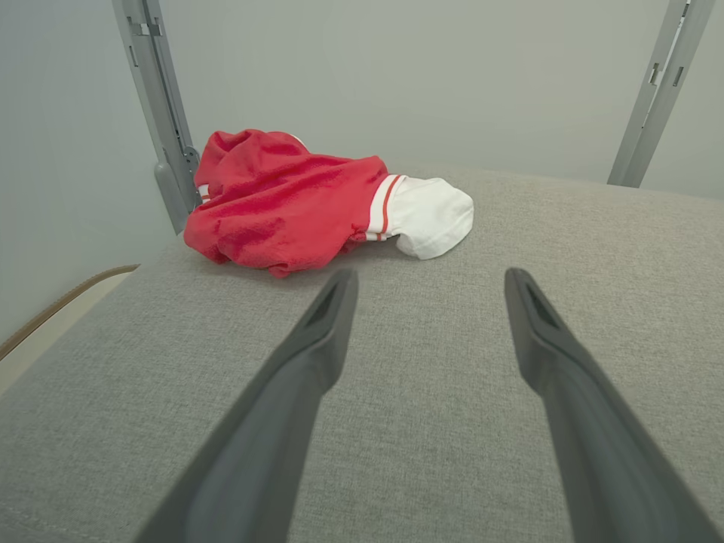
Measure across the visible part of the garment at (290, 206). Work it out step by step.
Physical size: about 25.2 cm
Edges: (196, 185), (454, 245)
Size in pixels = sqrt((454 - 196)^2 + (245 - 185)^2) = 265 px
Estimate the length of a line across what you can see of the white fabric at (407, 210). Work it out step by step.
Physical size: about 9.2 cm
Edges: (373, 197), (467, 233)
Size in pixels = sqrt((467 - 373)^2 + (233 - 197)^2) = 101 px
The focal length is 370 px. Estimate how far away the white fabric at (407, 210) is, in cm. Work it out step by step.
Distance from the camera = focal length * physical size / size in pixels = 370 * 9.2 / 101 = 33.7 cm
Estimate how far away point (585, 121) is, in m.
0.743
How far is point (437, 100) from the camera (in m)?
0.754
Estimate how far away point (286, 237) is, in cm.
26.6
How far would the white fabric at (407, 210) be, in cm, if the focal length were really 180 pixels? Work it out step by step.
Distance from the camera = focal length * physical size / size in pixels = 180 * 9.2 / 101 = 16.4 cm
